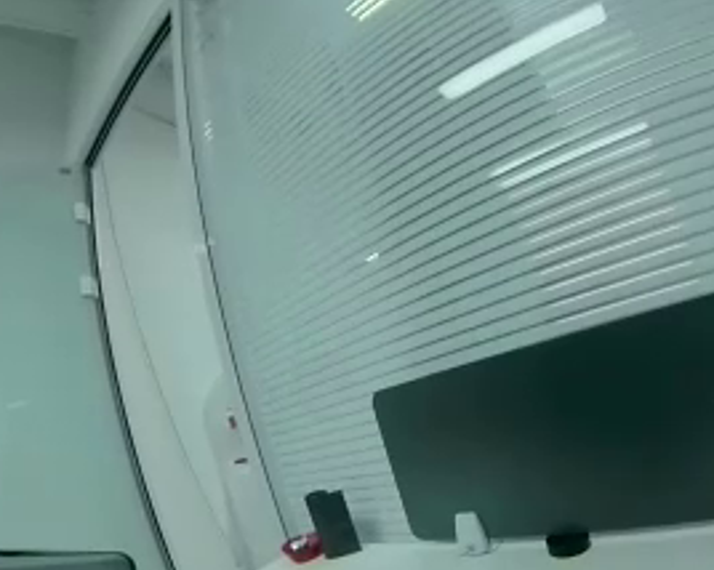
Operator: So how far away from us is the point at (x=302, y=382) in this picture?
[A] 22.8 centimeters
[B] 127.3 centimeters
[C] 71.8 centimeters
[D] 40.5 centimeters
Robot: C
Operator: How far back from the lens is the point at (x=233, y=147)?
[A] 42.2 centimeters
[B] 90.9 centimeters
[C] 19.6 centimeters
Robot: B
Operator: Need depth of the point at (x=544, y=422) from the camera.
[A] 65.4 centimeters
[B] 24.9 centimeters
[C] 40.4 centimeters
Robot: C
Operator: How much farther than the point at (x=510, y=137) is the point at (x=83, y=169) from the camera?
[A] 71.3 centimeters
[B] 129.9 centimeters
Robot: B
